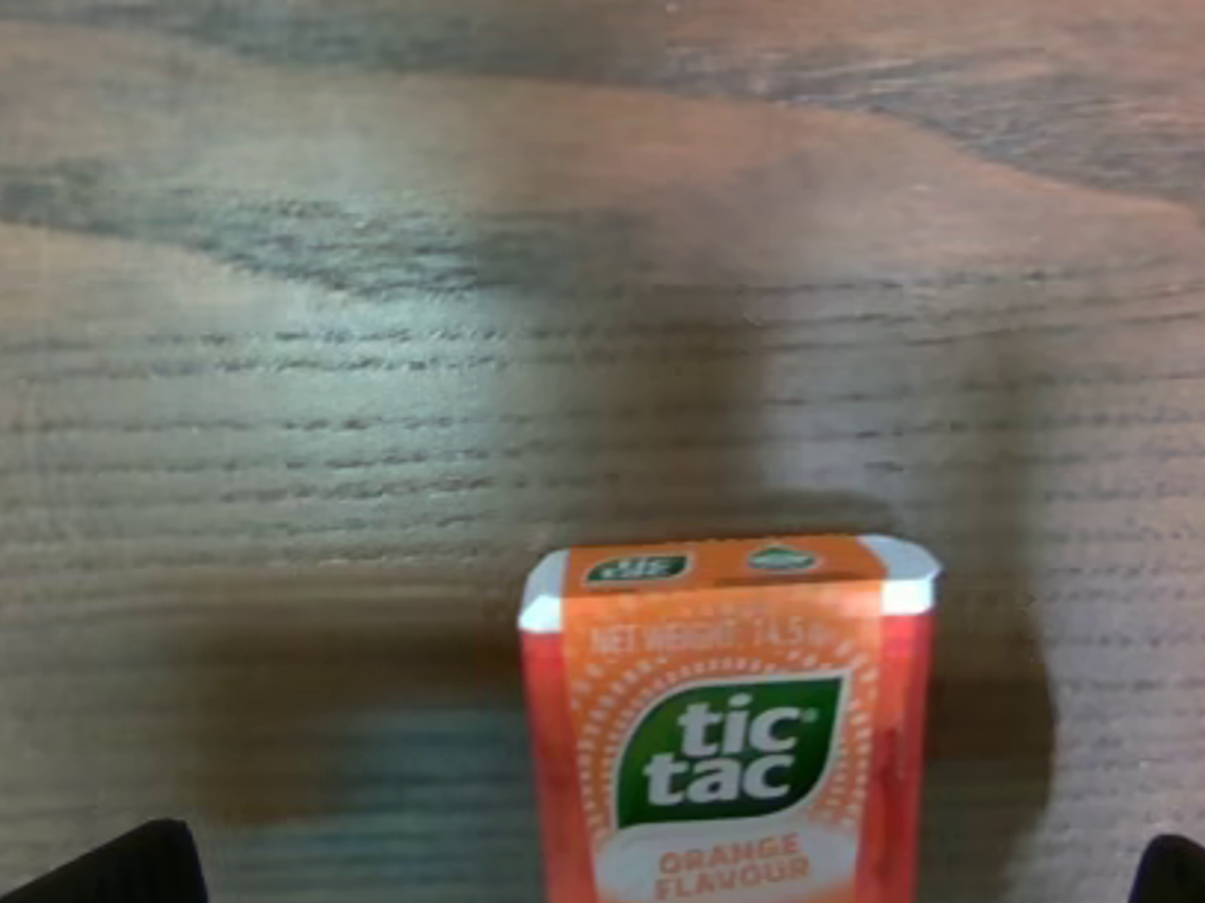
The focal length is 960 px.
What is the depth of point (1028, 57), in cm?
8.7
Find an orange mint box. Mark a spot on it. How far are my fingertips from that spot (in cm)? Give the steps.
Where the fingertips would meet: at (648, 891), depth ≈ 9.6 cm
Orange mint box: at (720, 652), depth ≈ 8.5 cm
Forward = object depth − fingertip depth = 8.5 − 9.6 = -1.1 cm
Right of the fingertips ≈ 0.6 cm
Down from the fingertips ≈ -2.5 cm
Distance = √(forward² + right² + down²) = √((-1.1)² + 0.6² + (-2.5)²) = 2.8 cm
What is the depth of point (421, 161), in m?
0.087
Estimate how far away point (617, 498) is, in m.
0.097
